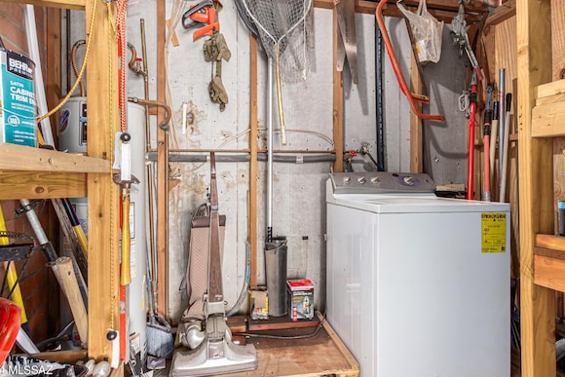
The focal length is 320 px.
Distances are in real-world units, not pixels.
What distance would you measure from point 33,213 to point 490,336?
6.45ft

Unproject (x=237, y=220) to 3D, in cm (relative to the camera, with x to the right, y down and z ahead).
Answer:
(-29, 21, 211)

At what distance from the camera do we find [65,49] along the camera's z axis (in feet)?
6.17

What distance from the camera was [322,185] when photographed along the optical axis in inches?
88.0

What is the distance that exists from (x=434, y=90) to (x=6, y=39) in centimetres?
251

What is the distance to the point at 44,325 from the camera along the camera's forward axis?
170 centimetres

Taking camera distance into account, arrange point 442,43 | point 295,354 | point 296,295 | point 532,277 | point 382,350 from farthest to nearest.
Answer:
point 442,43 > point 296,295 > point 295,354 > point 382,350 > point 532,277

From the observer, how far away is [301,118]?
2.20 metres

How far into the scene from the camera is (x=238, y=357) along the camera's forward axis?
1.56m

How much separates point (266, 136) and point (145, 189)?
820mm

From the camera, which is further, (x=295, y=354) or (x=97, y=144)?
(x=295, y=354)

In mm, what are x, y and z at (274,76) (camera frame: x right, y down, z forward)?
(-53, -725, 2080)

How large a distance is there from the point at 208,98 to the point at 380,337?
164 cm

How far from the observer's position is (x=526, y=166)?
0.82 meters

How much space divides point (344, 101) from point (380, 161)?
49 cm

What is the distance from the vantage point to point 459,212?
4.79 ft

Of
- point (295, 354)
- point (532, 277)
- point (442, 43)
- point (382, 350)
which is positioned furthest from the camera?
point (442, 43)

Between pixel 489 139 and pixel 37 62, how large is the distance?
2.54 m

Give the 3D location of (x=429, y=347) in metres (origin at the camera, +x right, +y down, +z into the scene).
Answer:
(0.65, 0.70, 1.45)

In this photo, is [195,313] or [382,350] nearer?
[382,350]

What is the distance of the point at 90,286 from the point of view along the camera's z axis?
3.00 ft

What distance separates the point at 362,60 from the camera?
2288 mm

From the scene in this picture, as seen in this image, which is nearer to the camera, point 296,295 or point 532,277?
point 532,277
